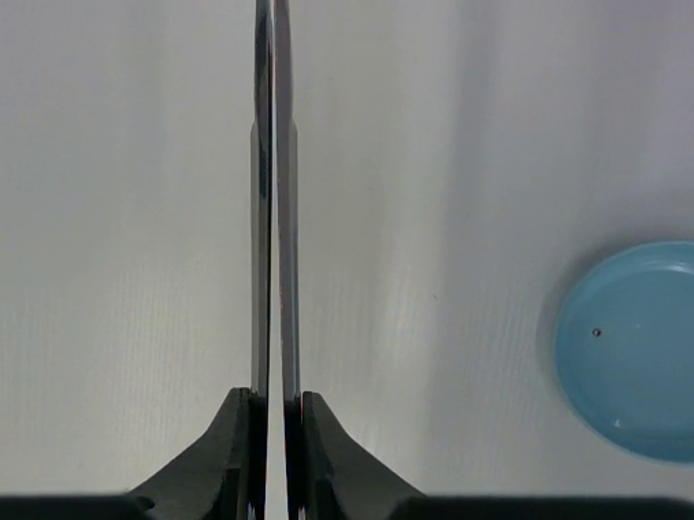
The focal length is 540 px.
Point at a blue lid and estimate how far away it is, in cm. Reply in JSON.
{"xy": [637, 331], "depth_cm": 29.0}
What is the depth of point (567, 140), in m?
0.286
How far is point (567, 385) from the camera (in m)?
0.293
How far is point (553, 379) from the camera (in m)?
0.303
